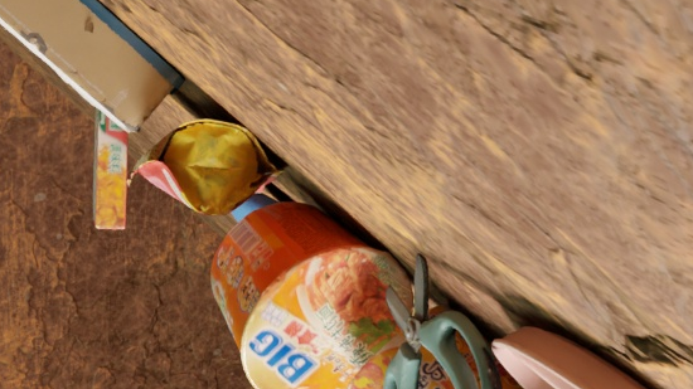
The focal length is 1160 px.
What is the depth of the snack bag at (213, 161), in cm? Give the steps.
Edge pixels: (177, 200), (248, 130)
Actual size ≈ 8.5 cm
Size in pixels = sqrt((248 - 177)^2 + (200 - 130)^2) = 100 px
Distance from the camera = focal length * actual size / size in pixels = 1160 * 8.5 / 100 = 98.6 cm
